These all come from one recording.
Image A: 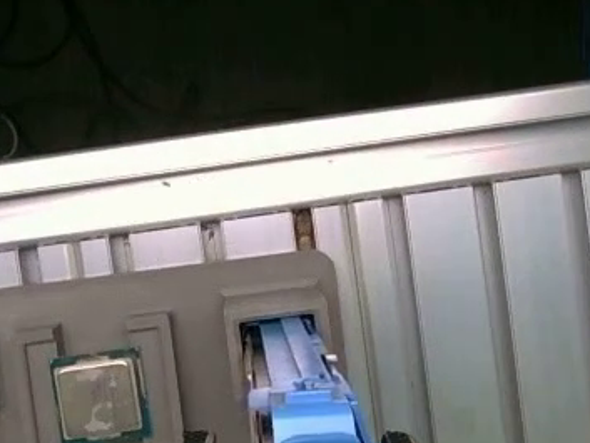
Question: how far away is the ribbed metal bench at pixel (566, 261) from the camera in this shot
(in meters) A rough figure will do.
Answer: Around 0.30 meters.

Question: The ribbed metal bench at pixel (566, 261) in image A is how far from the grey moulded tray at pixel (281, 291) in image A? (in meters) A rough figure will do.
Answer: Around 0.13 meters.

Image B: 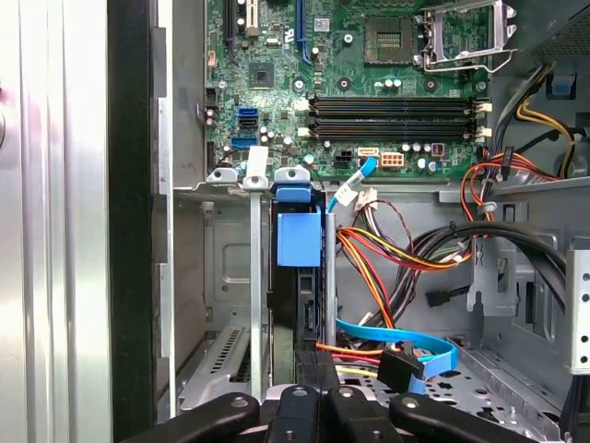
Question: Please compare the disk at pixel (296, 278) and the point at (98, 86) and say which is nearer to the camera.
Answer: The disk at pixel (296, 278).

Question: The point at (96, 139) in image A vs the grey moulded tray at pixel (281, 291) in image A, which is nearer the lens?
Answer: The grey moulded tray at pixel (281, 291) in image A.

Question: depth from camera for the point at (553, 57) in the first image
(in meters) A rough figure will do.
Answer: Around 1.14 meters.

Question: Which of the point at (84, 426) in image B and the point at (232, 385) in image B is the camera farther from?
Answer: The point at (84, 426) in image B.

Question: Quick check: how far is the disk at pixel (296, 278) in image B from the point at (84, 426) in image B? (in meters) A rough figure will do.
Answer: Around 0.31 meters.

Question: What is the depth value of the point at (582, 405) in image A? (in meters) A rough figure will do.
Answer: Around 0.30 meters.

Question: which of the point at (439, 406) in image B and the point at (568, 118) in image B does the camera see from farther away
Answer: The point at (568, 118) in image B.

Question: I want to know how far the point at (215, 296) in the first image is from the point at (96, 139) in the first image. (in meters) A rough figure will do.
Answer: Around 0.88 meters.

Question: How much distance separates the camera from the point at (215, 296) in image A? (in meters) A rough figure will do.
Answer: Around 0.28 meters.

